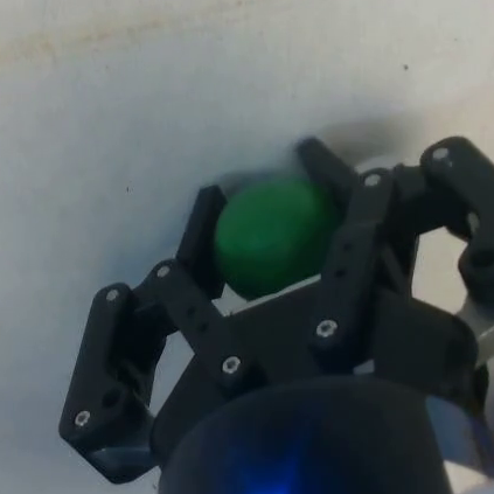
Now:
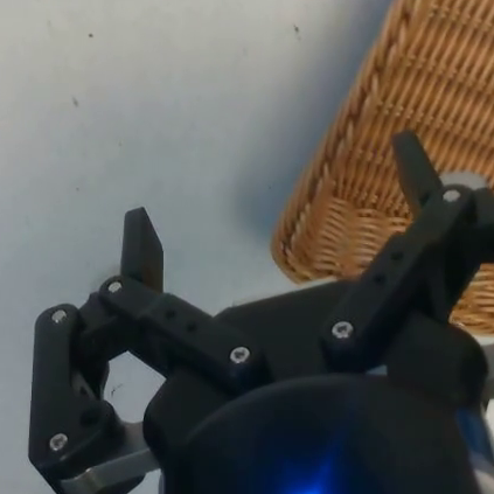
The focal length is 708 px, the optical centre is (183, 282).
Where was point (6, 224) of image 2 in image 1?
out of view
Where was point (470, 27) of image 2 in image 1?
out of view
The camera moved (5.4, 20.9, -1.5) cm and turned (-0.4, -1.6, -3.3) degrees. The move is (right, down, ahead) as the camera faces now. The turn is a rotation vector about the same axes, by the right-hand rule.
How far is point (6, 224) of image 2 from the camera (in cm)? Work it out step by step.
Same point in image 1: out of view, so can't triangulate
Depth by eye ≈ 46.5 cm
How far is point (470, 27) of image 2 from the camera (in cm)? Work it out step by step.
Same point in image 1: out of view, so can't triangulate
Depth by eye ≈ 34.7 cm
